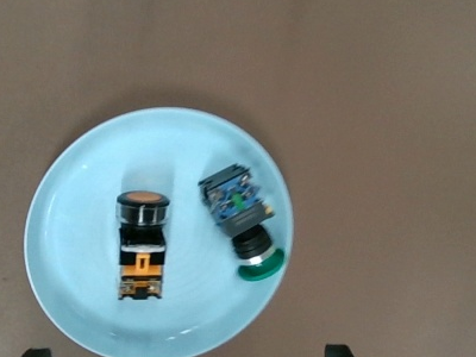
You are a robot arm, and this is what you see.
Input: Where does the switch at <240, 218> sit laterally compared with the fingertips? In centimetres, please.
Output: right 2.4 centimetres
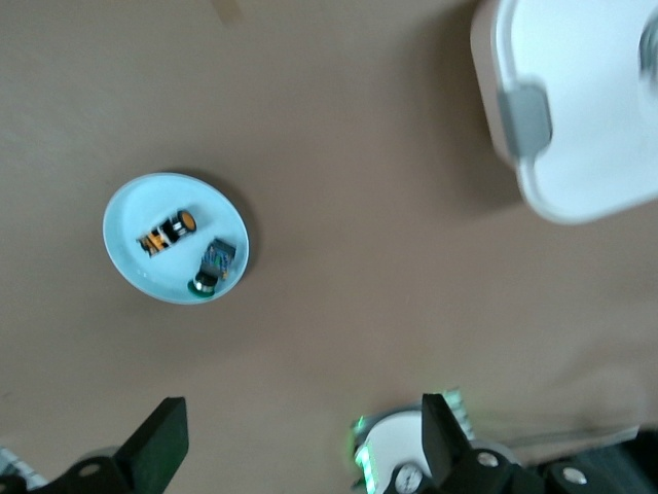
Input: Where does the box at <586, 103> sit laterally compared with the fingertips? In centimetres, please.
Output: right 22.2 centimetres
